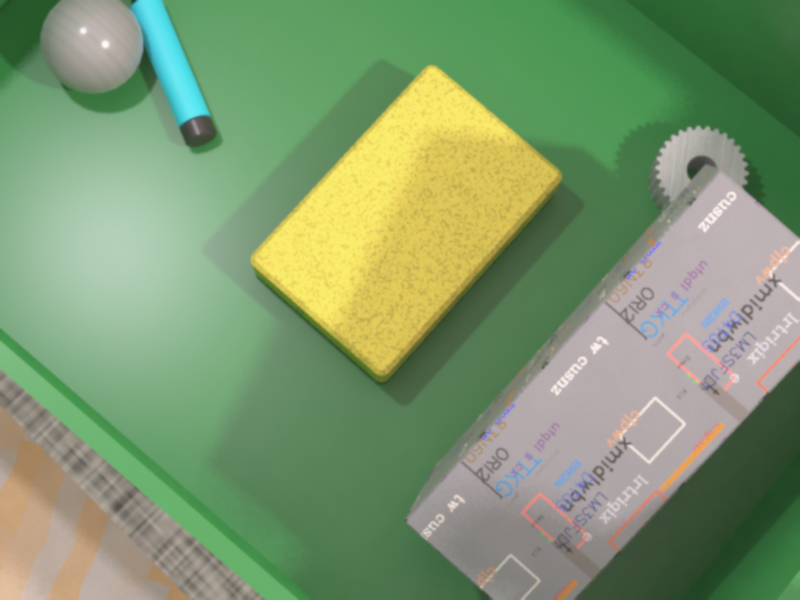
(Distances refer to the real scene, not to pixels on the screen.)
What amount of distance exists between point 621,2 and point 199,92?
7.50 inches

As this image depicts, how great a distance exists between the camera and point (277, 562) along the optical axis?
66.2cm

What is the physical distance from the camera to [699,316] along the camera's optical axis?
0.55 meters

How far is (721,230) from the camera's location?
544 mm

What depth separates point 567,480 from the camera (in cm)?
56.0

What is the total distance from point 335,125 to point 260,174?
0.128ft

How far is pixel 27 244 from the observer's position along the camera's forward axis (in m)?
0.69

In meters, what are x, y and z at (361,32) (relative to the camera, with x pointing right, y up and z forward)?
(-0.017, 0.118, 0.707)

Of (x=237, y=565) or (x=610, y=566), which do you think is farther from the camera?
(x=610, y=566)

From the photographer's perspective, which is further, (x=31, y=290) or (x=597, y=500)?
(x=31, y=290)

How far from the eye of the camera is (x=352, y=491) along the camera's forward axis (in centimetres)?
66.8

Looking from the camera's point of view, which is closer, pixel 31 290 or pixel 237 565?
pixel 237 565

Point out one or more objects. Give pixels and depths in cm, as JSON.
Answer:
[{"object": "sponge", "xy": [406, 224], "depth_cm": 66.0}]

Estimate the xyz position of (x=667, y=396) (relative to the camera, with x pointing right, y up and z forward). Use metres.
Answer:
(0.092, -0.033, 0.552)

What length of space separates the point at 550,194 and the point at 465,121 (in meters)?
0.05

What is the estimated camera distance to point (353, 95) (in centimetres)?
70.1

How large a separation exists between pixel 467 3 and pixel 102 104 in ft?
0.55

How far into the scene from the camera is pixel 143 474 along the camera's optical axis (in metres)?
0.50
